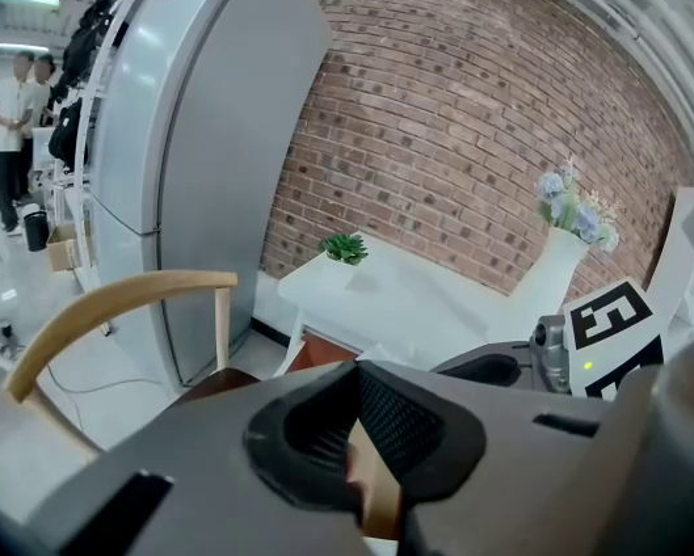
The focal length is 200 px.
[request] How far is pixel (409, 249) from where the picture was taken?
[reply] That's 79.4 cm.
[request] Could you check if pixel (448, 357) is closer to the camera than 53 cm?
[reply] yes
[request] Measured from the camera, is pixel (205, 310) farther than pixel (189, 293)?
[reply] yes
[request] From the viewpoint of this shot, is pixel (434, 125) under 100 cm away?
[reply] yes
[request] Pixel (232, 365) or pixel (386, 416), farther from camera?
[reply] Probably pixel (232, 365).
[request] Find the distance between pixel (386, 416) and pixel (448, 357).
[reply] About 21.7 cm apart.
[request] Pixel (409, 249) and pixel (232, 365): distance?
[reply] Around 100.7 cm.
